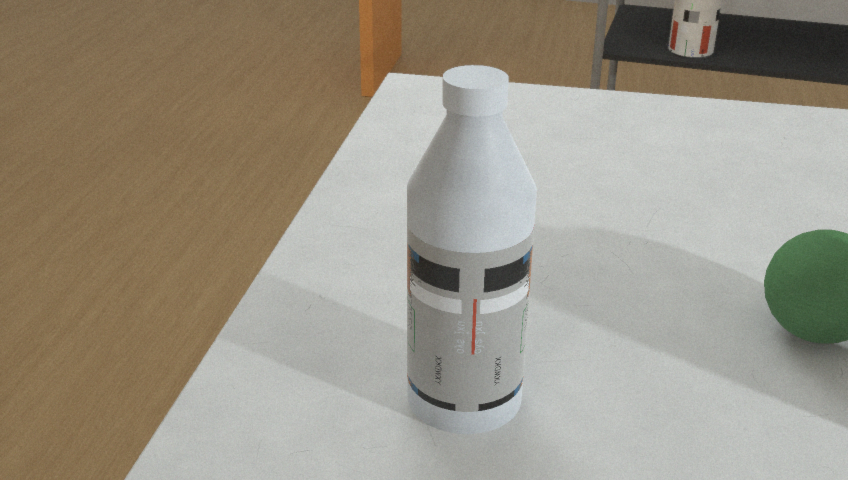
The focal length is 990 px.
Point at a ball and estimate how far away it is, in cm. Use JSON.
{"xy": [811, 286], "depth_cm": 55.3}
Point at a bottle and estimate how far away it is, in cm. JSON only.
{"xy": [469, 261], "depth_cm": 46.4}
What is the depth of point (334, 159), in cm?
80.0
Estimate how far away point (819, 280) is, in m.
0.551
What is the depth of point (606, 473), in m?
0.493
